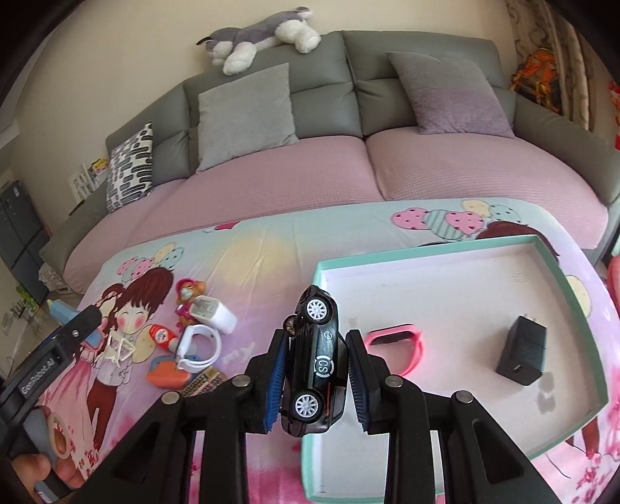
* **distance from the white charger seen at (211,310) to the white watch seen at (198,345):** 0.059m.
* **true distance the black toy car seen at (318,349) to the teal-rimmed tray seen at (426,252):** 0.197m.
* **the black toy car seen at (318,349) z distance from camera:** 0.098m.
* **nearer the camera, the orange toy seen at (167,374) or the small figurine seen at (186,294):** The orange toy.
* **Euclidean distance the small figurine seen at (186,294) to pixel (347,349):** 0.253m.
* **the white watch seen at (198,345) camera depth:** 0.260m.
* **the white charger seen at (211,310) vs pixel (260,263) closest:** The white charger seen at (211,310).
